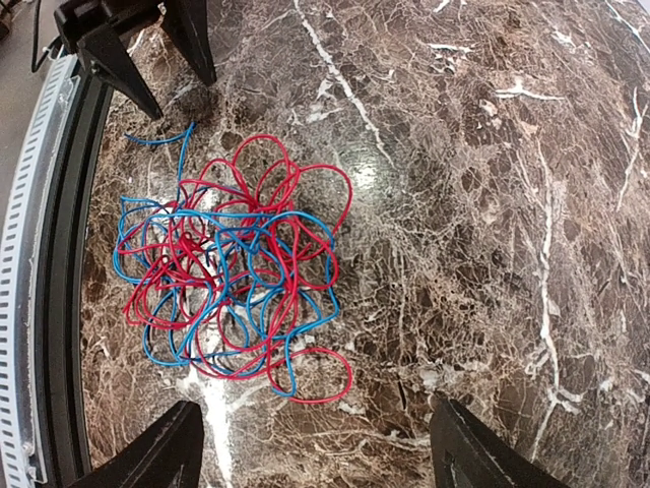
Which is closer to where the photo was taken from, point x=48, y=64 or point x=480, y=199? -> point x=480, y=199
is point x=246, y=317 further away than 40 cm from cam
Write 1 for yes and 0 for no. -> 0
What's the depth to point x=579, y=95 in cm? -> 23.0
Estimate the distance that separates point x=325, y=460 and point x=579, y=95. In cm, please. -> 35.3
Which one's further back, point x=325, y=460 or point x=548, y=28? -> point x=548, y=28
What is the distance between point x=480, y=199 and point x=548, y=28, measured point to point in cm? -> 23.6
